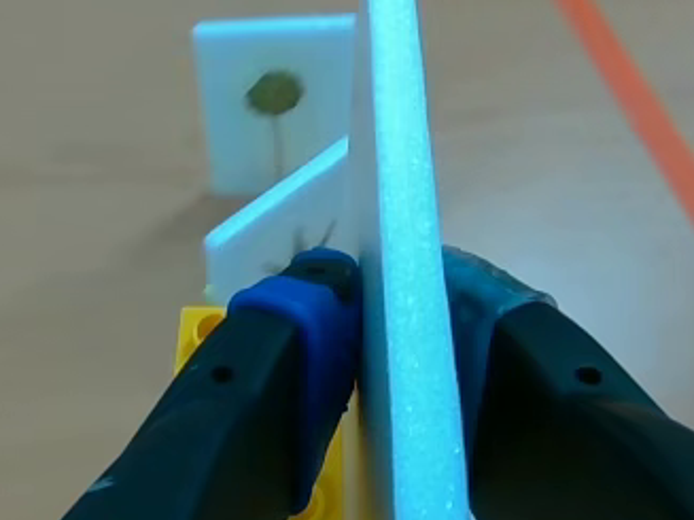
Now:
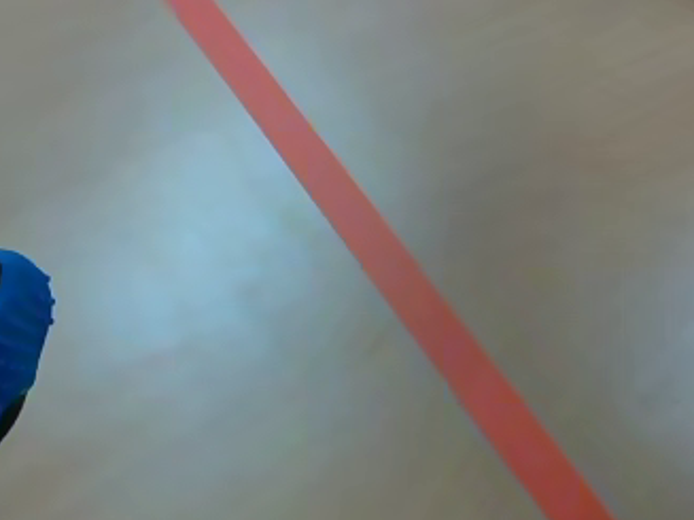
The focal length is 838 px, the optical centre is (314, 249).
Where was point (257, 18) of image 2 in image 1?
out of view
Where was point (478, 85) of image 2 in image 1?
out of view
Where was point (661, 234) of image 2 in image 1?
out of view
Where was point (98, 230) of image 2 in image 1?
hidden
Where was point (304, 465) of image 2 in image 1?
out of view
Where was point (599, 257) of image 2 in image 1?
out of view
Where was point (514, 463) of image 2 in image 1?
out of view
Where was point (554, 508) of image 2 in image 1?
out of view
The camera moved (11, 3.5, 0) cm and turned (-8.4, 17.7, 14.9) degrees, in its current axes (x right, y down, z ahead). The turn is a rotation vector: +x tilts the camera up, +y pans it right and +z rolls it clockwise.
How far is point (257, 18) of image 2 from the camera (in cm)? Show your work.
Same point in image 1: out of view, so can't triangulate
Depth ≈ 37.3 cm
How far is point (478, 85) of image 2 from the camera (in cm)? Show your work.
Same point in image 1: out of view, so can't triangulate
Depth ≈ 37.6 cm
